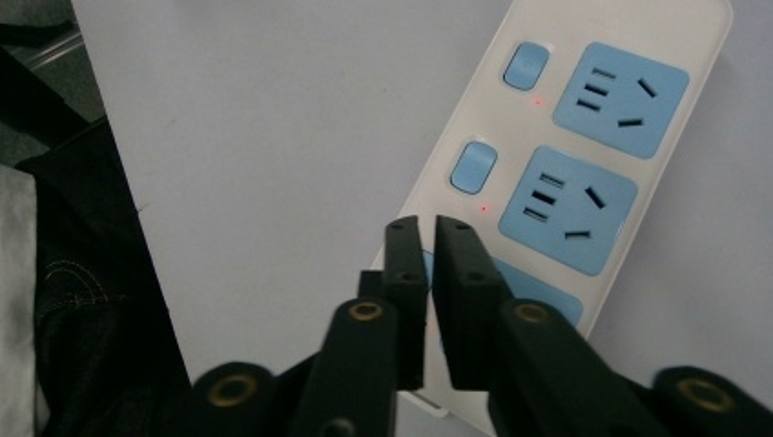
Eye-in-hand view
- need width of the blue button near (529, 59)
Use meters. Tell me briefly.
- Approximately 0.011 metres.
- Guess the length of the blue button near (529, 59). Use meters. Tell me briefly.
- around 0.018 metres
